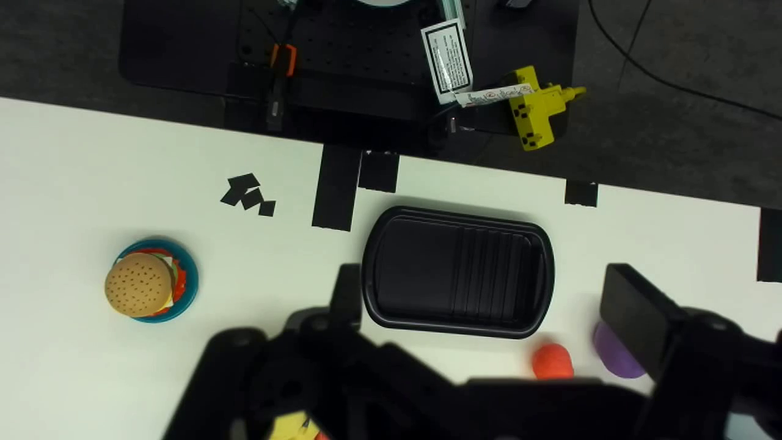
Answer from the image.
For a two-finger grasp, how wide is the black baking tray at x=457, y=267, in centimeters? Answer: 15.2 centimeters
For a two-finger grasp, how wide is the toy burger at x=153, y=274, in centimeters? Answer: 9.6 centimeters
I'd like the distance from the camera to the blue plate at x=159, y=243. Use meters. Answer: 0.540 meters
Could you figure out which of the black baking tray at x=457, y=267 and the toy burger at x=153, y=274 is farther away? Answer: The black baking tray
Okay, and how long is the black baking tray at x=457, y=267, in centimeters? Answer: 25.6 centimeters
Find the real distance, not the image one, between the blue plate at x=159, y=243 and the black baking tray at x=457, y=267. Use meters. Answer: 0.375 meters
